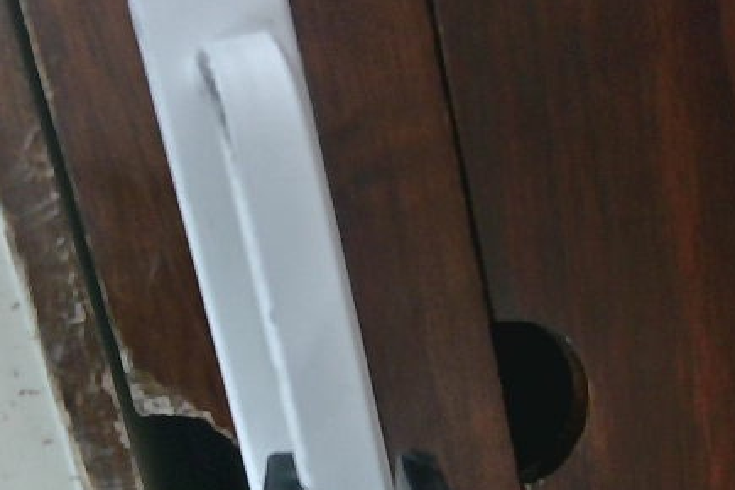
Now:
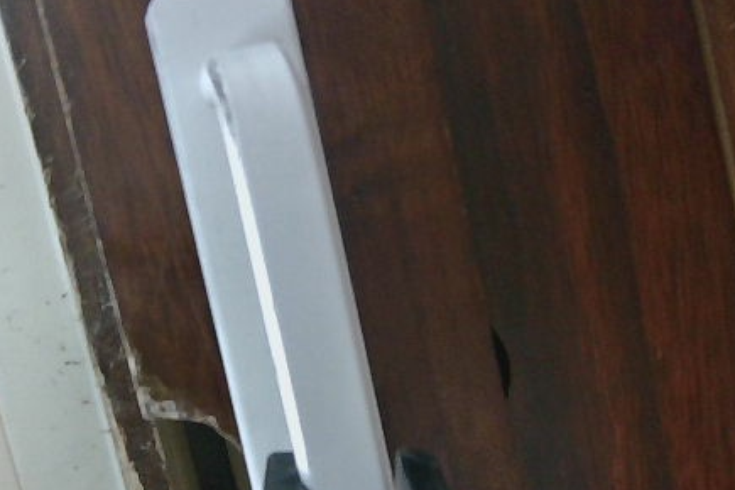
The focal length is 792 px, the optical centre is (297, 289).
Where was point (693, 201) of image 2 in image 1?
out of view
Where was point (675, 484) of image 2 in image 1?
out of view
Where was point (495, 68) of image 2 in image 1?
[589, 3]
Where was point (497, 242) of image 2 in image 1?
[580, 235]
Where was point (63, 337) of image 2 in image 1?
[15, 359]
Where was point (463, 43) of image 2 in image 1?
out of view
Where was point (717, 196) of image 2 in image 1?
out of view
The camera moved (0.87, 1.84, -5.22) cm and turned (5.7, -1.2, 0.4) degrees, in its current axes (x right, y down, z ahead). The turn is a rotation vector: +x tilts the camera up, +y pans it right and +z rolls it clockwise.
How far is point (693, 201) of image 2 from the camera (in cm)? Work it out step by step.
In image 1: out of view, so can't triangulate
Depth by eye ≈ 23.1 cm
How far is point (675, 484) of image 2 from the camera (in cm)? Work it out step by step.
In image 1: out of view, so can't triangulate
Depth by eye ≈ 23.4 cm
